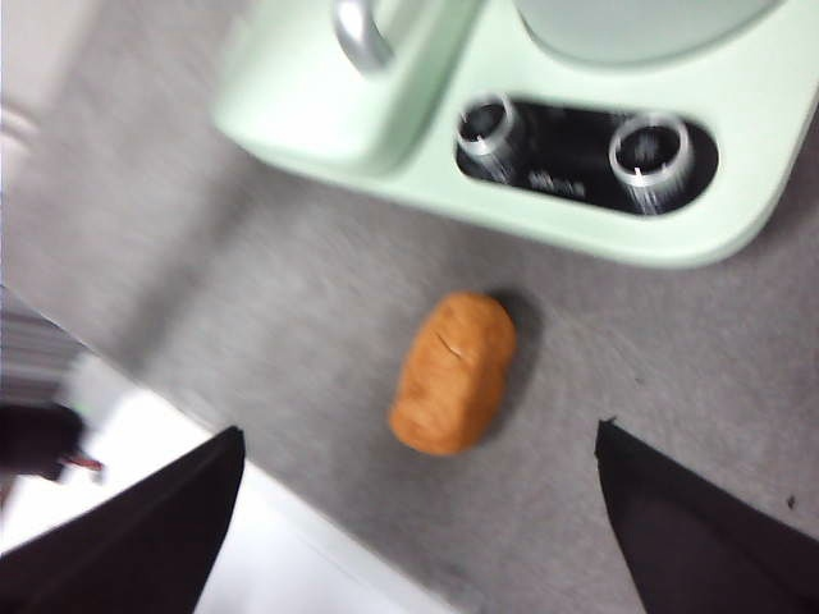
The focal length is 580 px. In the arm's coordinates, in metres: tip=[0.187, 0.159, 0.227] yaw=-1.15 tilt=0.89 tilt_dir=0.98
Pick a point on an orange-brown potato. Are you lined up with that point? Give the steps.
Orange-brown potato: pixel (453, 376)
Going straight down, the gripper lands at: (648, 485)
Offset right in the image ≈ -0.078 m
Offset up in the image ≈ 0.053 m
Image right, in the arm's axes = (cos(yaw), sin(yaw)) = (cos(-1.15), sin(-1.15)) = (0.408, -0.913)
Image up, in the arm's axes = (-sin(yaw), cos(yaw)) = (0.913, 0.408)
Move = offset right × image right + offset up × image up = -0.078 × (0.408, -0.913) + 0.053 × (0.913, 0.408) = (0.017, 0.093) m
Goal = tip + move = (0.187, 0.159) + (0.017, 0.093) = (0.204, 0.252) m
Length of the move = √(0.017² + 0.093²) = 0.095 m
Lined up (within 0.02 m)? 0.095 ≥ 0.02, so no
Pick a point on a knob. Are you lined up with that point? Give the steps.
Knob: pixel (649, 147)
Going straight down, the gripper lands at: (648, 485)
Offset right in the image ≈ 0.034 m
Offset up in the image ≈ 0.137 m
Image right, in the arm's axes = (cos(yaw), sin(yaw)) = (cos(-1.15), sin(-1.15)) = (0.408, -0.913)
Image up, in the arm's axes = (-sin(yaw), cos(yaw)) = (0.913, 0.408)
Move = offset right × image right + offset up × image up = 0.034 × (0.408, -0.913) + 0.137 × (0.913, 0.408) = (0.139, 0.025) m
Goal = tip + move = (0.187, 0.159) + (0.139, 0.025) = (0.326, 0.184) m
Length of the move = √(0.139² + 0.025²) = 0.141 m
Lined up (within 0.02 m)? 0.141 ≥ 0.02, so no
